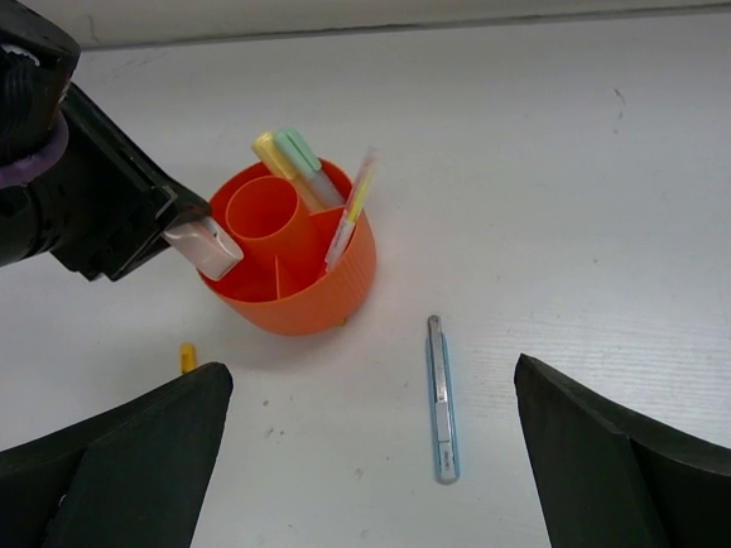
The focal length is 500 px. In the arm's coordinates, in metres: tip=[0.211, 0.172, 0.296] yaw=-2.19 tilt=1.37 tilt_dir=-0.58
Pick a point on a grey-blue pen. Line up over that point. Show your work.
Grey-blue pen: pixel (443, 428)
Going straight down, the gripper lands at: (457, 495)
Error right in the image ≈ -0.007 m
Error up in the image ≈ 0.051 m
Image right, in the arm's axes = (cos(yaw), sin(yaw)) = (cos(-2.19), sin(-2.19)) = (-0.580, -0.814)
Image up, in the arm's axes = (-sin(yaw), cos(yaw)) = (0.814, -0.580)
Move = error right × image right + error up × image up = -0.007 × (-0.580, -0.814) + 0.051 × (0.814, -0.580) = (0.046, -0.024) m
New position = tip + move = (0.211, 0.172) + (0.046, -0.024) = (0.257, 0.148) m
Length of the move = √(0.046² + (-0.024)²) = 0.052 m
Lined up to begin with (within 0.02 m)? 0.052 ≥ 0.02, so no
